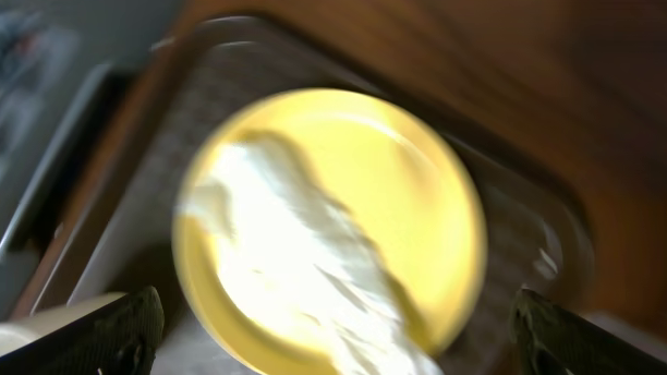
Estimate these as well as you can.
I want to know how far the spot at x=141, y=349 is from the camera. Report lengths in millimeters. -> Approx. 86 millimeters
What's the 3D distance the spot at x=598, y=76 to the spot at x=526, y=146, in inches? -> Approx. 2.3 inches
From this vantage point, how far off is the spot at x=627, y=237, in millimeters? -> Approx. 216 millimeters
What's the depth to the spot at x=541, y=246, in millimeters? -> Approx. 222 millimeters
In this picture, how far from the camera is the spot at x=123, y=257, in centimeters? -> Approx. 25.3 centimeters
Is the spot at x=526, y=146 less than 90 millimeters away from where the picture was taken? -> No
